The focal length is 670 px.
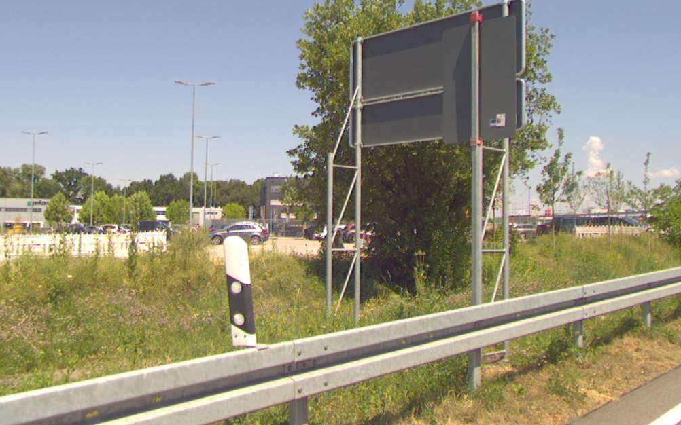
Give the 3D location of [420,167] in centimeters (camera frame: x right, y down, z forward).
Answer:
(200, -113, 1802)

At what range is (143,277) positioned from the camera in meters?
14.1

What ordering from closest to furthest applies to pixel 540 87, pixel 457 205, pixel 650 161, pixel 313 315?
pixel 313 315, pixel 540 87, pixel 457 205, pixel 650 161

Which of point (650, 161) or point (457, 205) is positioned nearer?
point (457, 205)

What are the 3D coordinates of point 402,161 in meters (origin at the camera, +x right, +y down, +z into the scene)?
(1.39, -1.15, 16.24)

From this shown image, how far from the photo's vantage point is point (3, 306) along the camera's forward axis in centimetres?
1098

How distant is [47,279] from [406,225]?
9.36 metres

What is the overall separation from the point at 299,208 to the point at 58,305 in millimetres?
8044

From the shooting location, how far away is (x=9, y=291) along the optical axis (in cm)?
1157

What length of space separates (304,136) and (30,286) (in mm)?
8813

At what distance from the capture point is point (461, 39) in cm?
556

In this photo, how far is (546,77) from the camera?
18.0 m

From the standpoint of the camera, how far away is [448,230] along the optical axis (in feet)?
61.8

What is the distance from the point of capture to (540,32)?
18.0 metres

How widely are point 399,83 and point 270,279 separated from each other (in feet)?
30.0

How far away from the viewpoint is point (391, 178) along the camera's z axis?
66.0ft

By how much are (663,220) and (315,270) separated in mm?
24950

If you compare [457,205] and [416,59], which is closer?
[416,59]

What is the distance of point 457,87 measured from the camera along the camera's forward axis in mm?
5572

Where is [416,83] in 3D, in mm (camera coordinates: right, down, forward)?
(852, -1424, 7935)

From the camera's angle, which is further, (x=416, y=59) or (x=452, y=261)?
(x=452, y=261)

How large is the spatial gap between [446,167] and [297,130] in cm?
385

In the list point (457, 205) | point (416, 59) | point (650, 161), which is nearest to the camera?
point (416, 59)
